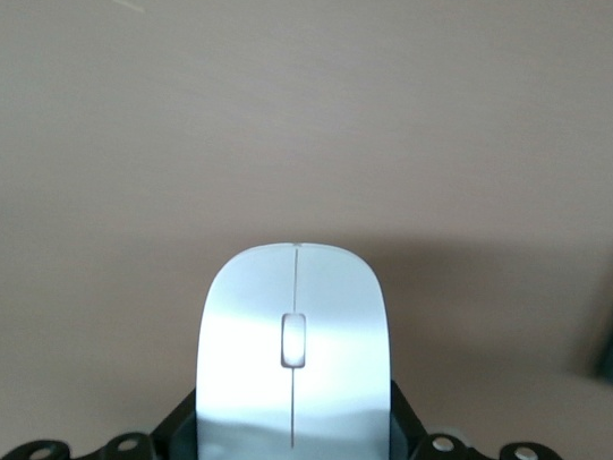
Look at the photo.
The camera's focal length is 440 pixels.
The spot at (x=401, y=350) has a depth from the camera of 24.6 centimeters.
The estimated distance from the spot at (x=563, y=246) to the spot at (x=602, y=137) is 5.9 centimeters.
Straight-line distance, the spot at (x=514, y=70) to the spot at (x=271, y=352): 18.8 centimeters.
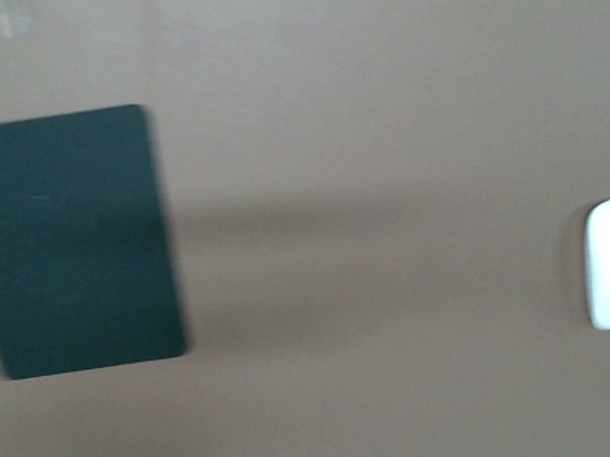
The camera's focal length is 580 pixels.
The spot at (x=12, y=405) has a depth from the camera of 46.7 centimeters.
The estimated distance from the spot at (x=302, y=69) to the spot at (x=140, y=394) is 29.8 centimeters.
Straight-line distance, the spot at (x=12, y=405) to the spot at (x=529, y=208): 46.5 centimeters.
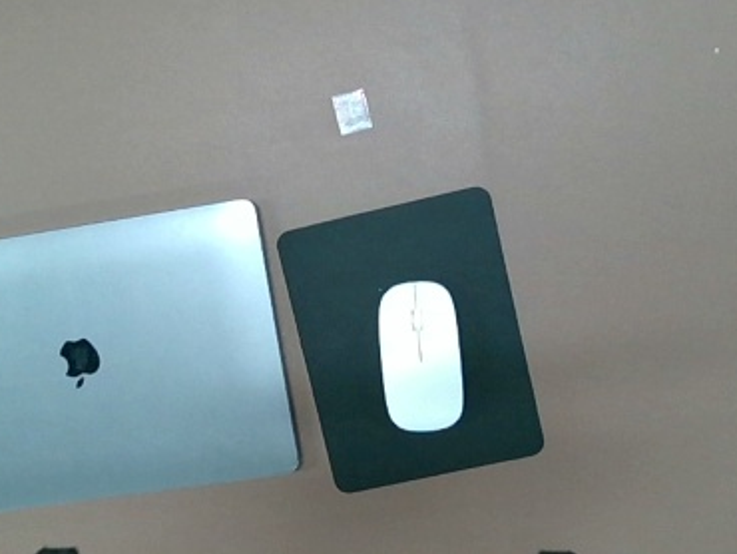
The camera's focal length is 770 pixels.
The spot at (x=666, y=525) has a depth from the camera of 58.5 centimeters.
The estimated distance from the spot at (x=666, y=525) to the spot at (x=586, y=425) is 9.8 centimeters.
Straight-line distance, the spot at (x=216, y=521) to the spot at (x=38, y=315): 21.0 centimeters.
